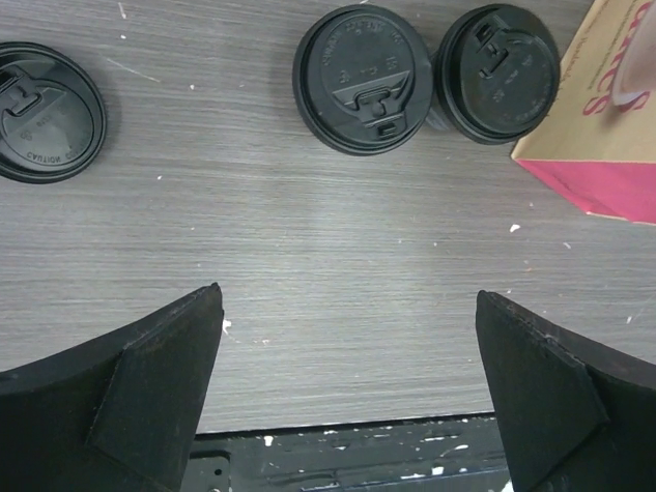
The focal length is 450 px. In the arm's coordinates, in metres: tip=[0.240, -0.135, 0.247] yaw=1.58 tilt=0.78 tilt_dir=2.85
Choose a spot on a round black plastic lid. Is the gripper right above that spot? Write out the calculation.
Round black plastic lid: at (24, 100)
Going straight down, the gripper lands at: (272, 231)
Error right in the picture ~ -0.167 m
Error up in the picture ~ 0.097 m
Picture right, in the arm's axes = (cos(yaw), sin(yaw)) = (cos(1.58), sin(1.58)) = (-0.009, 1.000)
Picture up, in the arm's axes = (-sin(yaw), cos(yaw)) = (-1.000, -0.009)
Move = error right * picture right + error up * picture up = -0.167 * (-0.009, 1.000) + 0.097 * (-1.000, -0.009) = (-0.095, -0.168) m
Goal = tip + move = (0.240, -0.135) + (-0.095, -0.168) = (0.145, -0.303) m
Distance to move = sqrt((-0.095)**2 + (-0.168)**2) = 0.193 m
Lined up (within 0.02 m)? 0.193 >= 0.02, so no
